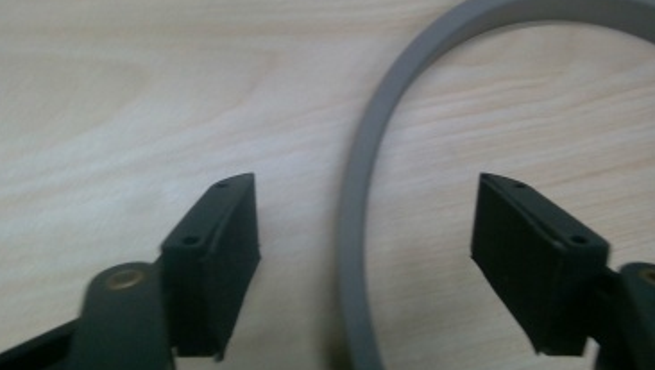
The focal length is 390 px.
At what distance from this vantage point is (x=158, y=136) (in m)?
0.120

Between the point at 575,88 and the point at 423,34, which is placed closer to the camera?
the point at 423,34

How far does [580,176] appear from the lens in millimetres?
142

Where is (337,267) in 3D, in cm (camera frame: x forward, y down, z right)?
(12.0, 2.5, 0.3)

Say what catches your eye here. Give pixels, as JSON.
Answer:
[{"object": "grey ring", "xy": [371, 185]}]

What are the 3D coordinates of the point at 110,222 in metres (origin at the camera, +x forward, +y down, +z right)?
(0.113, 0.011, -0.063)

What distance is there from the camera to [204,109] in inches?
4.90

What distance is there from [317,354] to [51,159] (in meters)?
0.097

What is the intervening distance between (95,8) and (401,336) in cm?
14.4

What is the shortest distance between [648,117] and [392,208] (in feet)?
0.381

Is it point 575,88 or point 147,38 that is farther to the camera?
point 575,88

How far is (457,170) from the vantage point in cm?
13.4

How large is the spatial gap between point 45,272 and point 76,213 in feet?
0.057

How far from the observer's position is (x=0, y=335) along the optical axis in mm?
103

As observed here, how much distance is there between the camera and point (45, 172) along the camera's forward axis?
11.3cm

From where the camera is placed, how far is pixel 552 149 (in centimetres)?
14.3

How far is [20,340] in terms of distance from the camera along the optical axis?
0.339 ft

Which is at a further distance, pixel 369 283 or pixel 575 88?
pixel 575 88
